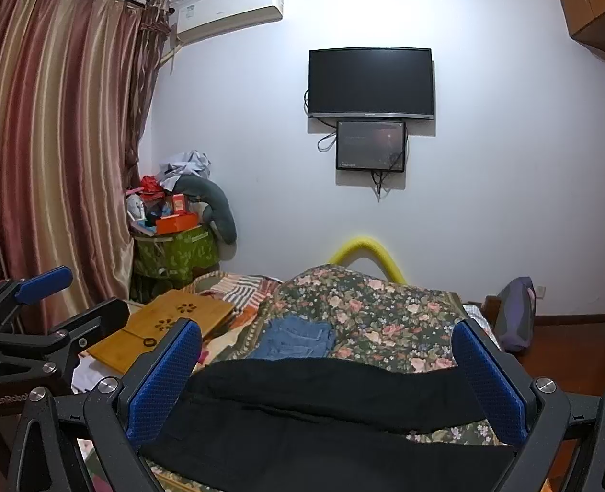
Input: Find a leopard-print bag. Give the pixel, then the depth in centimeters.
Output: This photo doesn't show any leopard-print bag.
